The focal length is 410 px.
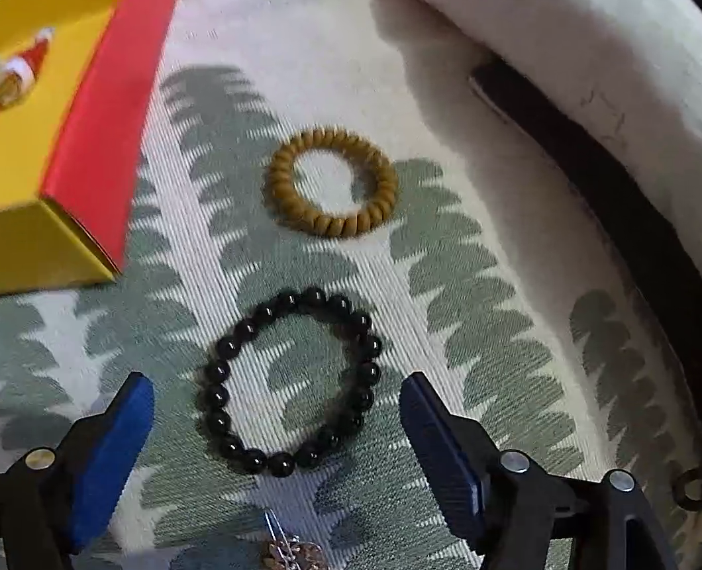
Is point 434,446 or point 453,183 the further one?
point 453,183

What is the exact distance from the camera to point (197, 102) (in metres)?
0.182

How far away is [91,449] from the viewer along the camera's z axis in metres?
0.063

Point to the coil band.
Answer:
(334,183)

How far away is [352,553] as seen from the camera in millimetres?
128

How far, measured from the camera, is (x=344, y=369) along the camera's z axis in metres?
0.148

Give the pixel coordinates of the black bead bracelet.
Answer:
(291, 380)

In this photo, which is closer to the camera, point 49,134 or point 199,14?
point 49,134

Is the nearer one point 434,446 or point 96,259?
point 434,446

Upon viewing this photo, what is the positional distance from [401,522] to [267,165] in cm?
15.7

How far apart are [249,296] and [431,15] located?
8.94 inches

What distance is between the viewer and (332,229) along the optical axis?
161 mm

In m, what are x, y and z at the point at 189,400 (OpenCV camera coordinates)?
(-0.058, 0.043, 0.138)

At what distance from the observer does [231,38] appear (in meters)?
0.211

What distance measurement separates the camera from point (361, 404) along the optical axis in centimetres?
13.8

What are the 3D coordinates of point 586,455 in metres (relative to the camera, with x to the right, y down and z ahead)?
(0.107, 0.073, 0.148)

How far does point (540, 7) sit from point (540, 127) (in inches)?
2.98

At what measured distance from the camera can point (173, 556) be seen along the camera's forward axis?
120mm
